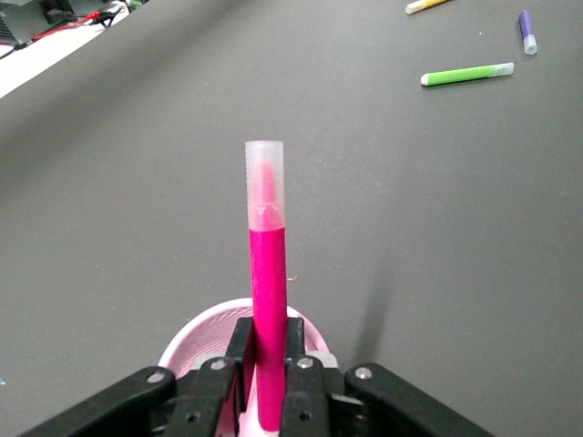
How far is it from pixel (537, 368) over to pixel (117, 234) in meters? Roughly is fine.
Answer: 0.39
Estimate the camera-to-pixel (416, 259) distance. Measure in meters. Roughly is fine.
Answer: 0.32
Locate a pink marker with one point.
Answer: (268, 300)
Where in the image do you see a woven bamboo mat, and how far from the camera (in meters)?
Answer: no woven bamboo mat visible
